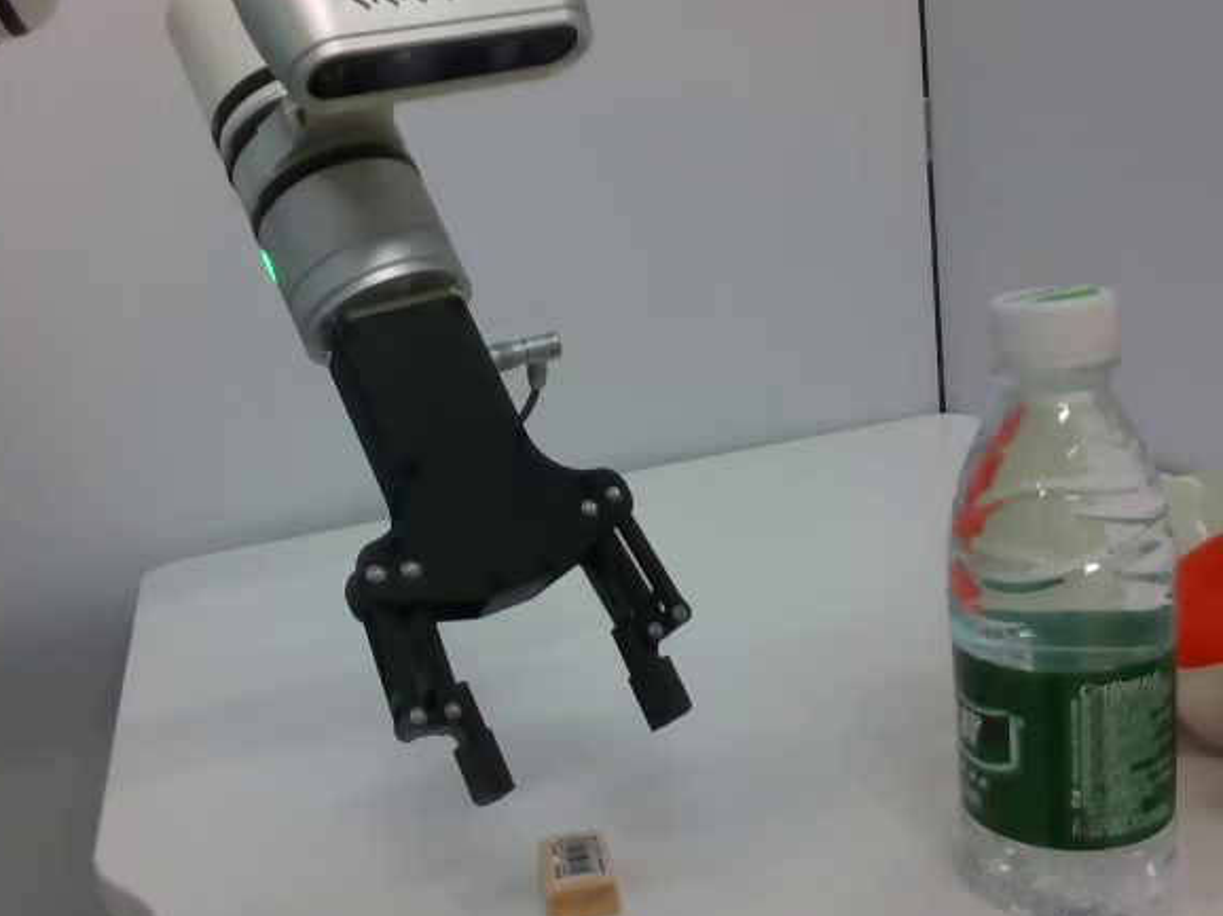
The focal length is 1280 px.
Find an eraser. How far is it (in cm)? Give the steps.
Pixel: (582, 874)
Endpoints: (540, 883), (611, 873)
Apparent size = sqrt((611 - 540)^2 + (883 - 873)^2) = 72 px
True size: about 2.3 cm
Distance = focal length * true size / apparent size = 1280 * 2.3 / 72 = 40.9 cm
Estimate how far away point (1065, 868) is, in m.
0.37
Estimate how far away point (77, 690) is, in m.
0.88
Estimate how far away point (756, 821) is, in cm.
45.1
